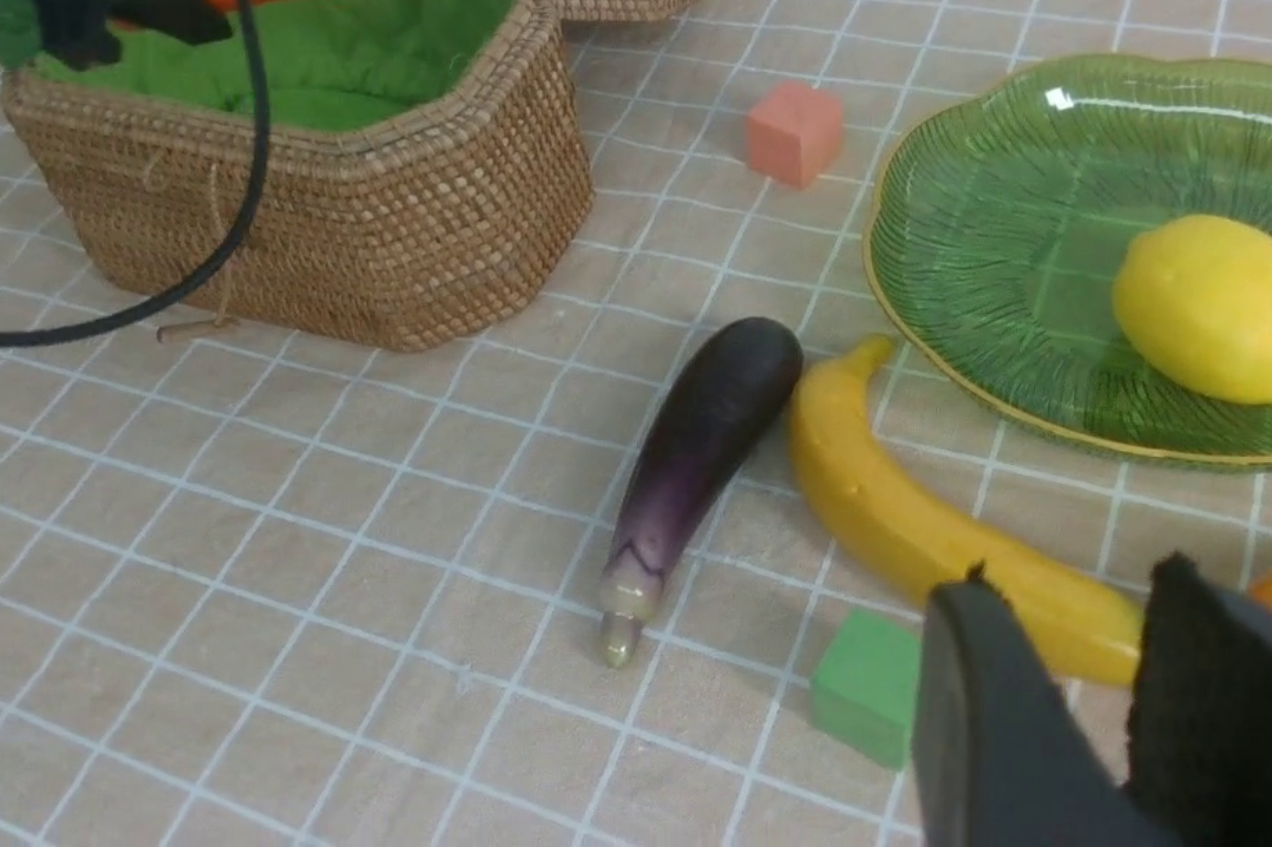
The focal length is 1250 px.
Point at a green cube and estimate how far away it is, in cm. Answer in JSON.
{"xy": [865, 676], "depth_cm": 43.0}
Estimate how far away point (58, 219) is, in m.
0.736
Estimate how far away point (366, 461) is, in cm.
57.5
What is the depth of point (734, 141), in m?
0.686
